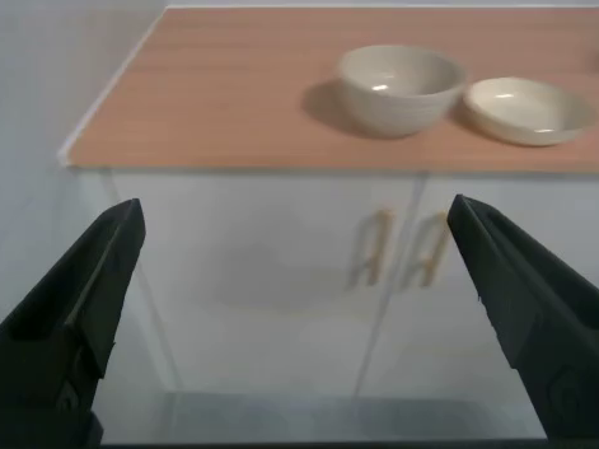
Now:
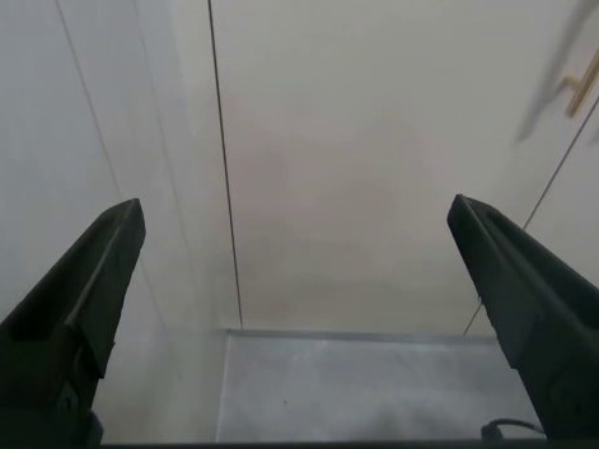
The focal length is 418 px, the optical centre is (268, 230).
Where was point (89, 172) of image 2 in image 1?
hidden
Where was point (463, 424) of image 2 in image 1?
out of view
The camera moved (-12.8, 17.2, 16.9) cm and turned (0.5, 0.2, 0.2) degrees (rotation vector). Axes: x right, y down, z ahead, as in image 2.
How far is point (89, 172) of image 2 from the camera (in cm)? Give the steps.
Same point in image 1: hidden, so can't triangulate
Depth ≈ 26.9 cm
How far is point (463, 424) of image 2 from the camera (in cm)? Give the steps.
Same point in image 1: out of view, so can't triangulate
Depth ≈ 73.3 cm
